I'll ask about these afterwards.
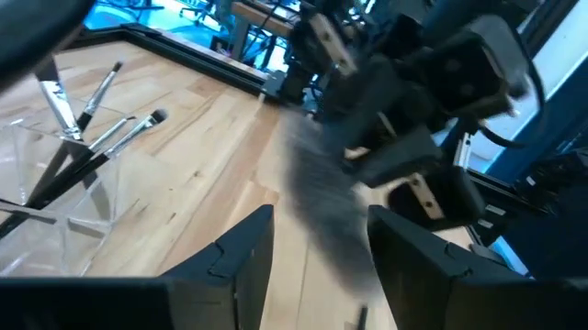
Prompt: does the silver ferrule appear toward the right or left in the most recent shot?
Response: left

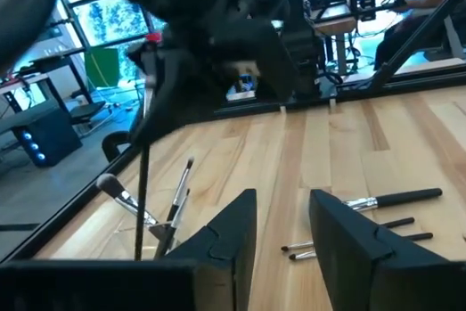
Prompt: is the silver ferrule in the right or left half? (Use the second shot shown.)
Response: right

